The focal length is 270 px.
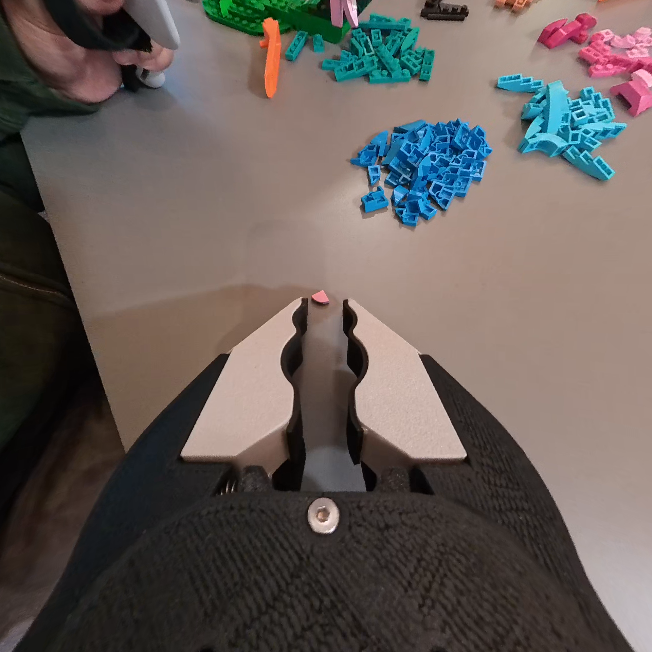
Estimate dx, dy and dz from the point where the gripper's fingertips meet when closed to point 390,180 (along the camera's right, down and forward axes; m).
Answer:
(0.044, -0.085, 0.032)

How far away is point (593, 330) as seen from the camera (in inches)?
6.03

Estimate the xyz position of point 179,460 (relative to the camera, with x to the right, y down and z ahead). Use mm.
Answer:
(-34, 31, 64)

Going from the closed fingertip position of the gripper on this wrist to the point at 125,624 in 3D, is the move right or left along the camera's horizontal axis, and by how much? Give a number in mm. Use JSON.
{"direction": "left", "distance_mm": 28}

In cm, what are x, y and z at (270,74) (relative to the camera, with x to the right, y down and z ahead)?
(-4.1, -18.8, 20.4)

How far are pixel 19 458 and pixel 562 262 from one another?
15.38 inches

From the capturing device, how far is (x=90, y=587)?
0.147ft

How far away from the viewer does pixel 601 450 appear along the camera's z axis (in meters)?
0.13

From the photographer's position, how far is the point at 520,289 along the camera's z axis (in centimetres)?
16.2

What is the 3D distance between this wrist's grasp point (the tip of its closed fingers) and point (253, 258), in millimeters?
56

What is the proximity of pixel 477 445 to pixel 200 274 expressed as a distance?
0.537 ft

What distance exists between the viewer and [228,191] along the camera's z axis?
186 millimetres

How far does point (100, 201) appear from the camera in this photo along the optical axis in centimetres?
18.5

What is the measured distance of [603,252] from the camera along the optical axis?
0.552 ft

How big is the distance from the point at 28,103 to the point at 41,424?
0.761ft

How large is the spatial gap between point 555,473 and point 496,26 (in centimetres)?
35.0

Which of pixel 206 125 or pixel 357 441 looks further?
pixel 206 125

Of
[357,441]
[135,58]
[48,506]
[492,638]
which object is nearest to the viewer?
[492,638]

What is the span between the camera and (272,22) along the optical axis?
21.7 centimetres

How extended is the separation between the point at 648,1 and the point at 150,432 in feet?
1.62

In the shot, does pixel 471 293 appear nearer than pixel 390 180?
Yes

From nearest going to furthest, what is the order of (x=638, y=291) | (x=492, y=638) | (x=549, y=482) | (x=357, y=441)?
(x=492, y=638)
(x=357, y=441)
(x=549, y=482)
(x=638, y=291)

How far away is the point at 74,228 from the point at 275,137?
149 mm

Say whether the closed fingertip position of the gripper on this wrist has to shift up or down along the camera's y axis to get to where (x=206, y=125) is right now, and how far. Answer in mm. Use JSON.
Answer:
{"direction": "up", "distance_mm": 137}

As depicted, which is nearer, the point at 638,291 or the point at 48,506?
the point at 638,291

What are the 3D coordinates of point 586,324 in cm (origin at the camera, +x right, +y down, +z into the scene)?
(14.7, -0.1, 15.4)

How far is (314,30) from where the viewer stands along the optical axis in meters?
0.23
